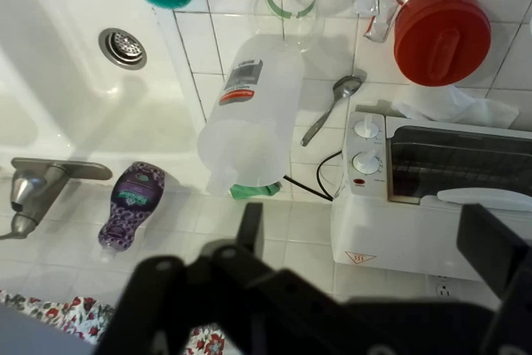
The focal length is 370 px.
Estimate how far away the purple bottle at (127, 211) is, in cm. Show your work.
Real size ≈ 23.3 cm
Edge pixels: (103, 260), (151, 165)
Size in the image = √((151 − 103)² + (260 − 165)²) = 106 px
Distance from the camera = focal length × real size ÷ size in the image = 370 × 23.3 ÷ 106 = 81.3 cm
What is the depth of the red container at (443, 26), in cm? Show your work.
Real size ≈ 11.9 cm
Edge pixels: (395, 40), (490, 40)
Size in the image = 490 − 395 = 95 px
Distance from the camera = focal length × real size ÷ size in the image = 370 × 11.9 ÷ 95 = 46.3 cm
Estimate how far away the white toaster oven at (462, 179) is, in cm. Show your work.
Real size ≈ 27.3 cm
Edge pixels: (451, 276), (469, 125)
Size in the image = √((469 − 451)² + (276 − 125)²) = 152 px
Distance from the camera = focal length × real size ÷ size in the image = 370 × 27.3 ÷ 152 = 66.5 cm
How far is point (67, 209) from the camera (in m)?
0.931
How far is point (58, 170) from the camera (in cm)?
90.6
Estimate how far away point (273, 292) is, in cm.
9.0
